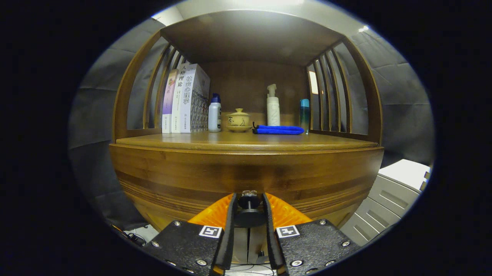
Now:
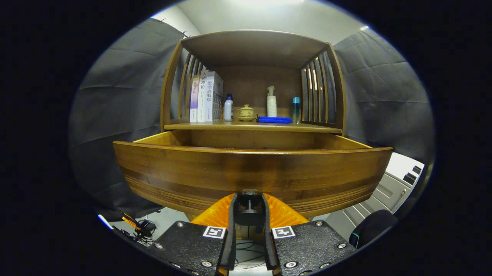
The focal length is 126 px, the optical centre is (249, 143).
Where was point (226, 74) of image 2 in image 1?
[214, 72]
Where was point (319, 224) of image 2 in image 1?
on the gripper
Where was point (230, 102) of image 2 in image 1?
[216, 105]
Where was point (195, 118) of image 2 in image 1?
[168, 128]
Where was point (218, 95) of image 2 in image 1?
[201, 96]
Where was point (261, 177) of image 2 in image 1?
moved
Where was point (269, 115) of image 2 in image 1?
[270, 123]
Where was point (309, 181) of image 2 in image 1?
moved
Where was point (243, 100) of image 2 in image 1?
[235, 103]
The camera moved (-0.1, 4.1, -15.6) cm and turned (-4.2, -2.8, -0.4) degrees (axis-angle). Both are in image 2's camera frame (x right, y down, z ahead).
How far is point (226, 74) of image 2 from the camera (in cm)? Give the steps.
Same point in image 1: (214, 72)
Lens distortion: too large to triangulate
Estimated depth ≈ 58.5 cm
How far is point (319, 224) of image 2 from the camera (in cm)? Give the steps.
Same point in image 1: it moves with the camera, so can't triangulate
Estimated depth ≈ 5.9 cm
